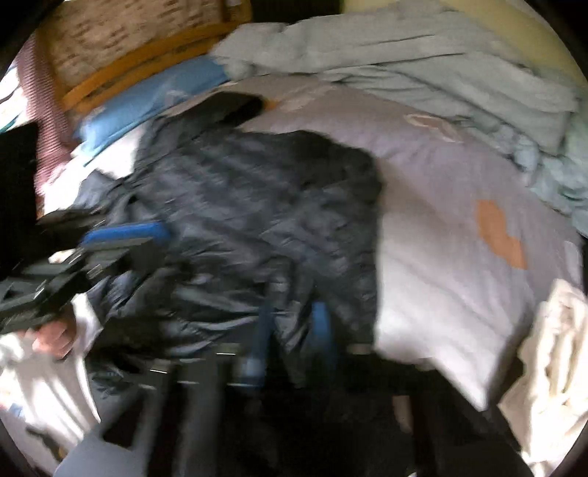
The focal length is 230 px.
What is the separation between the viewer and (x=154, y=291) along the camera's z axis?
6.91 inches

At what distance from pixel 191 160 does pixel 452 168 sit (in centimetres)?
46.0

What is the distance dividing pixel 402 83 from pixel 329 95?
20.2 centimetres

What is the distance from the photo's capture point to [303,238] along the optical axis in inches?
8.28

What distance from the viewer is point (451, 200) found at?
0.933 feet

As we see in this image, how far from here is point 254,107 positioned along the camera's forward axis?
1.375 ft

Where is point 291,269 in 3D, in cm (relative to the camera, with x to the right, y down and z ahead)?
(-0.2, 2.0, 20.3)

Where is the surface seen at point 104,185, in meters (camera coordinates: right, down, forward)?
(-0.289, -0.096, 0.244)

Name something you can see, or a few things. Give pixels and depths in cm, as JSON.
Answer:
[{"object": "dark jacket", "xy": [257, 205], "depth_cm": 25.4}, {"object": "bed", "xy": [441, 191], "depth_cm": 29.6}]

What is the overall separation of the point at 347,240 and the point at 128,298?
0.711 feet

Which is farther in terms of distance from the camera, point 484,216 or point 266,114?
point 266,114

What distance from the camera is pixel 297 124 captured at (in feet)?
1.362

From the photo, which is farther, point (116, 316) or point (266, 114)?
point (266, 114)

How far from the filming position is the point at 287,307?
18.5cm

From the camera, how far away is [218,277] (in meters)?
0.201

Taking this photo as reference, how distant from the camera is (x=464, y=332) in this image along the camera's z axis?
0.595 feet

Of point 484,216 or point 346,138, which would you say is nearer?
point 484,216

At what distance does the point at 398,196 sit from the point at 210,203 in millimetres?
257
